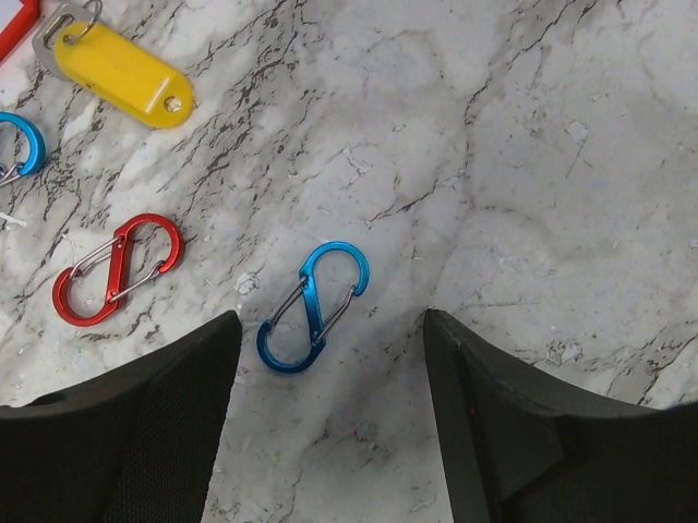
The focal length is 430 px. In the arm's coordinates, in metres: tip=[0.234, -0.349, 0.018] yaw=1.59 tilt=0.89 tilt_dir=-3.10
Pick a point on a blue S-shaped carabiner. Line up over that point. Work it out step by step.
Blue S-shaped carabiner: at (307, 289)
Where the gripper would land: (332, 319)
Error right in the picture ≈ -0.009 m
Error up in the picture ≈ 0.010 m
Picture right, in the arm's axes = (cos(yaw), sin(yaw)) = (cos(1.59), sin(1.59)) = (-0.019, 1.000)
Picture up, in the arm's axes = (-sin(yaw), cos(yaw)) = (-1.000, -0.019)
Move = error right · picture right + error up · picture up = -0.009 · (-0.019, 1.000) + 0.010 · (-1.000, -0.019) = (-0.010, -0.009) m
Target = tip + move = (0.234, -0.349) + (-0.010, -0.009) = (0.224, -0.358) m
Distance to move = √((-0.010)² + (-0.009)²) = 0.013 m
Lined up before the move (within 0.02 m)? 0.013 < 0.02, so yes
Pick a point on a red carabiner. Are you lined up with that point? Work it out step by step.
Red carabiner: at (122, 242)
Where the gripper would land: (332, 319)
Error right in the picture ≈ -0.073 m
Error up in the picture ≈ 0.026 m
Picture right, in the arm's axes = (cos(yaw), sin(yaw)) = (cos(1.59), sin(1.59)) = (-0.019, 1.000)
Picture up, in the arm's axes = (-sin(yaw), cos(yaw)) = (-1.000, -0.019)
Move = error right · picture right + error up · picture up = -0.073 · (-0.019, 1.000) + 0.026 · (-1.000, -0.019) = (-0.025, -0.073) m
Target = tip + move = (0.234, -0.349) + (-0.025, -0.073) = (0.209, -0.422) m
Distance to move = √((-0.025)² + (-0.073)²) = 0.077 m
Lined up (within 0.02 m)? 0.077 ≥ 0.02, so no
